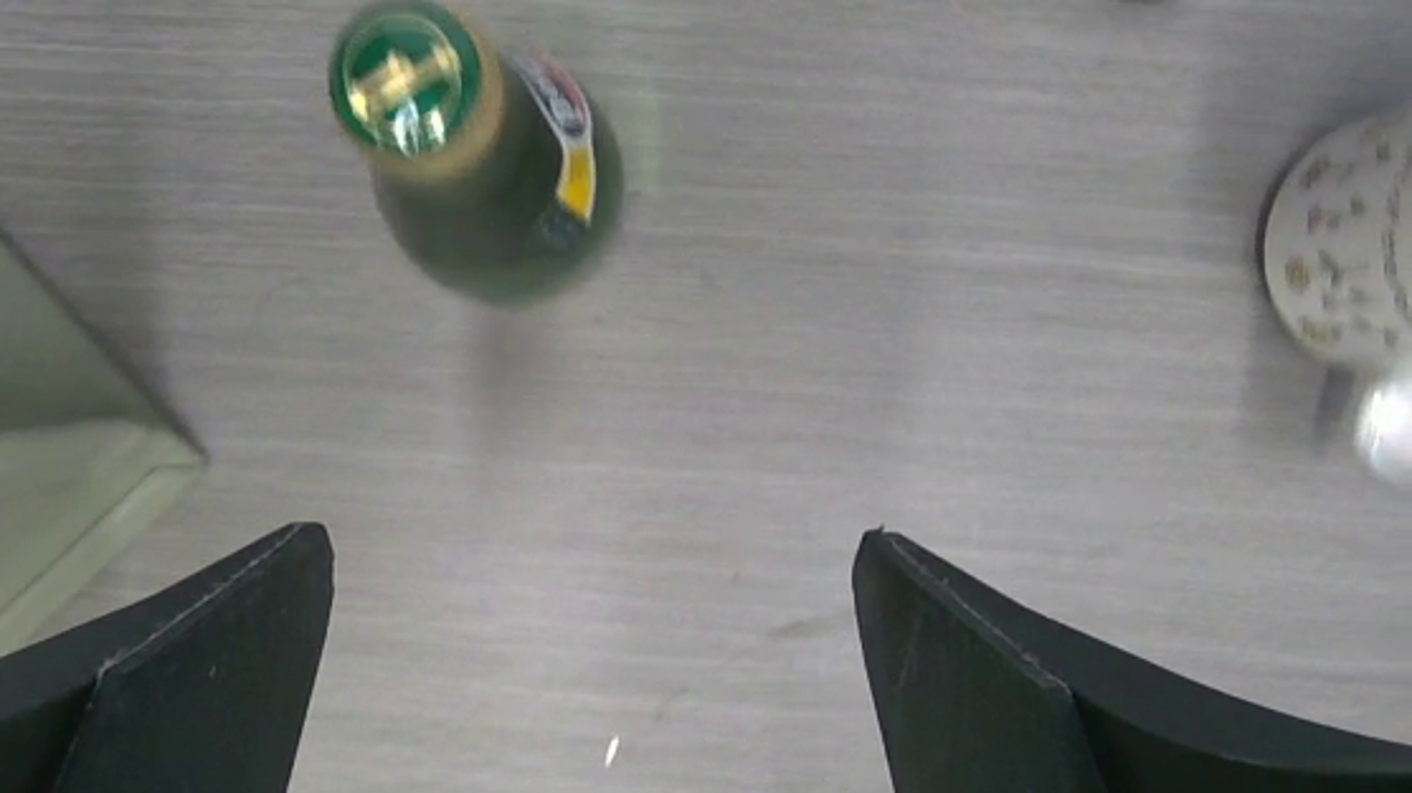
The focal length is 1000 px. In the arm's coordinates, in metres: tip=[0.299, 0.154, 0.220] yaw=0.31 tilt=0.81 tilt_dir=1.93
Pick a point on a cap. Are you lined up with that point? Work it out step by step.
Cap: at (417, 82)
Going straight down, the gripper lands at: (626, 446)
Error right in the image ≈ -0.029 m
Error up in the image ≈ 0.073 m
Image right, in the arm's axes = (cos(yaw), sin(yaw)) = (cos(0.31), sin(0.31)) = (0.952, 0.305)
Image up, in the arm's axes = (-sin(yaw), cos(yaw)) = (-0.305, 0.952)
Move = error right × image right + error up × image up = -0.029 × (0.952, 0.305) + 0.073 × (-0.305, 0.952) = (-0.050, 0.061) m
Target = tip + move = (0.299, 0.154) + (-0.050, 0.061) = (0.249, 0.215) m
Length of the move = √((-0.050)² + 0.061²) = 0.079 m
Lined up (within 0.02 m)? 0.079 ≥ 0.02, so no
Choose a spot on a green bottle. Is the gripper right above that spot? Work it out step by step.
Green bottle: at (495, 168)
Going straight down, the gripper lands at: (626, 446)
Error right in the image ≈ -0.021 m
Error up in the image ≈ 0.066 m
Image right, in the arm's axes = (cos(yaw), sin(yaw)) = (cos(0.31), sin(0.31)) = (0.952, 0.305)
Image up, in the arm's axes = (-sin(yaw), cos(yaw)) = (-0.305, 0.952)
Move = error right × image right + error up × image up = -0.021 × (0.952, 0.305) + 0.066 × (-0.305, 0.952) = (-0.040, 0.056) m
Target = tip + move = (0.299, 0.154) + (-0.040, 0.056) = (0.259, 0.210) m
Length of the move = √((-0.040)² + 0.056²) = 0.069 m
Lined up (within 0.02 m)? 0.069 ≥ 0.02, so no
